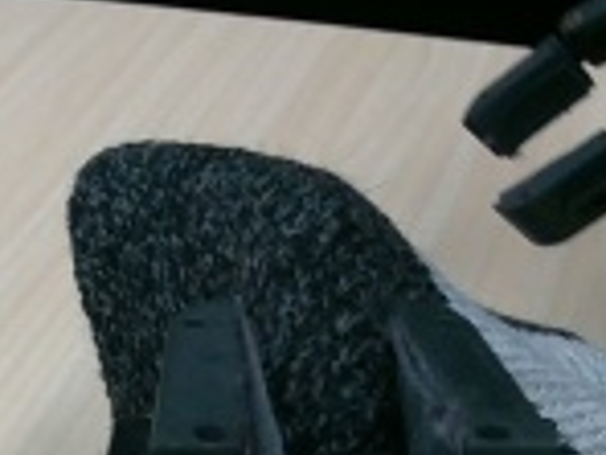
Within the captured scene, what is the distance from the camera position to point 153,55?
531 millimetres

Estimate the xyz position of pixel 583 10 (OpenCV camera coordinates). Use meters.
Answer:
(0.090, -0.070, 0.302)

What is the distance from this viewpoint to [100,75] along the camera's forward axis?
1.704ft

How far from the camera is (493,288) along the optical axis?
1.222 ft

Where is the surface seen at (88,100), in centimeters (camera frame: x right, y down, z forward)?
(-12.2, -7.1, 50.1)

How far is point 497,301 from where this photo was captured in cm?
36.7

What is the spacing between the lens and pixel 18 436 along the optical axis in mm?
331

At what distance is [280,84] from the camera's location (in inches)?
19.50

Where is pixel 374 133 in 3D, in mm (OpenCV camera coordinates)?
(35, -47, 458)

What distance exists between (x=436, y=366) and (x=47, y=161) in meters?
0.401

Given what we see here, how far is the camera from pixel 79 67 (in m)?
0.529

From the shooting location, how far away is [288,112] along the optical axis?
0.476 m

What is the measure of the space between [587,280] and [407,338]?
0.956ft

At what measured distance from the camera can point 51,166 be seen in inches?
18.06
